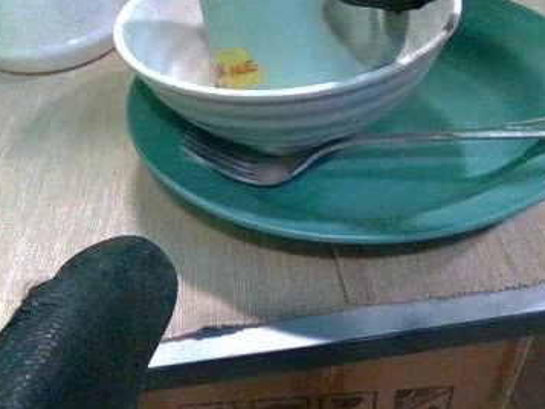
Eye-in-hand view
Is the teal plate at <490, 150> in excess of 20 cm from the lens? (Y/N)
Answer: Y
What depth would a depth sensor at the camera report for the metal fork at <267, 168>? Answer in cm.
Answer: 26.9 cm
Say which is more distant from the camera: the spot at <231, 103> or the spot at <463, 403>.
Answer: The spot at <463, 403>
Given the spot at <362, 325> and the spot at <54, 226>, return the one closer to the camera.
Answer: The spot at <362, 325>
